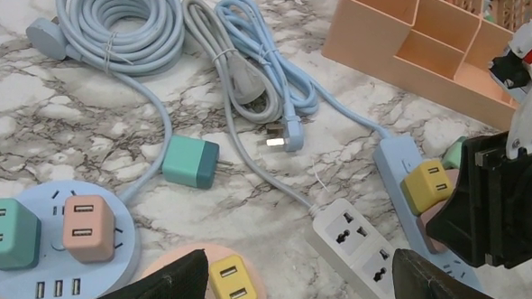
Suppose the yellow plug at column 234, row 292 was accidentally set down in the teal plug at column 4, row 244's spot. To return it, should it go right or left in this view?
1) left
2) right
Answer:
2
If paper is unrolled rightward across the image from beyond both, which of the teal plug at column 4, row 244 or the yellow plug at column 234, row 292 vanishes under it first?
1) the teal plug
2) the yellow plug
Answer:
1
If you scatter-plot the objects' pixel coordinates on matplotlib's default y-up axes without inverting them, which of the white power strip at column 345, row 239 or the yellow plug at column 234, row 292 is plotted higher?
1) the white power strip
2) the yellow plug
Answer:
2
Would `dist(the white power strip) > dist(the teal plug at column 4, row 244)` evaluate to true, with dist measured from the camera?
1) no
2) yes
Answer:
2
